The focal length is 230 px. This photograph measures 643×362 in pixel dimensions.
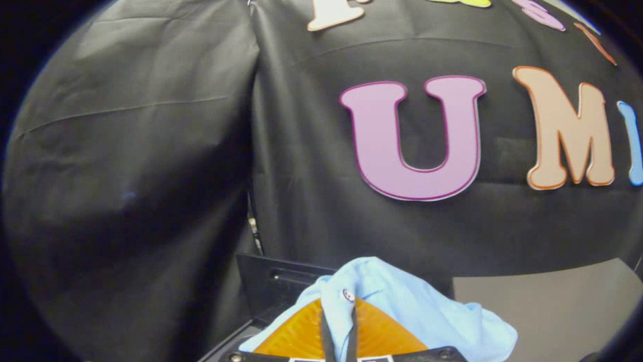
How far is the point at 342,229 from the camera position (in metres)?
0.550

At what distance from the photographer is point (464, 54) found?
13.54 inches

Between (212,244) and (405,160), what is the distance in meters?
0.508

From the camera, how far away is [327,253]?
574mm

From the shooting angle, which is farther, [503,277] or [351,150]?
[351,150]

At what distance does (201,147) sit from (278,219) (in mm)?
281

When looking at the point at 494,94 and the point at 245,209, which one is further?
the point at 245,209

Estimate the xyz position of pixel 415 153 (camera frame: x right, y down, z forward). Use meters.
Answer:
(0.193, -0.069, 0.446)

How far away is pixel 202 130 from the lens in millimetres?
471

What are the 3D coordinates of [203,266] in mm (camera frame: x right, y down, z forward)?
(-297, 229, 475)

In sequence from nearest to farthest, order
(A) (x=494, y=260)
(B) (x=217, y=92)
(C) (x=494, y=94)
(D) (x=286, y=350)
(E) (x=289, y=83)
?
(D) (x=286, y=350) → (C) (x=494, y=94) → (A) (x=494, y=260) → (B) (x=217, y=92) → (E) (x=289, y=83)

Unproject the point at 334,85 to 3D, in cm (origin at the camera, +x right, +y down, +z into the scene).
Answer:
(2.6, -26.8, 51.3)

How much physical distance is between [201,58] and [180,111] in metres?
0.201

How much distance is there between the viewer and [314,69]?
0.530m

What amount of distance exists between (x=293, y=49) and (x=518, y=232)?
76.7cm

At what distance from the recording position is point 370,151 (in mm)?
493

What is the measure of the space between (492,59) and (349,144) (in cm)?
41.3

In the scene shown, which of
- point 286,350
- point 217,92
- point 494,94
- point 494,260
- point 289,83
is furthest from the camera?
point 289,83

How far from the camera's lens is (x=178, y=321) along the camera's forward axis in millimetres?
365

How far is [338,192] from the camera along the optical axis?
54.6 centimetres

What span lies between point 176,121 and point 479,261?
0.769 metres

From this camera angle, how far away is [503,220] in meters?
0.354

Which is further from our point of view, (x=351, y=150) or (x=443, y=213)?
(x=351, y=150)
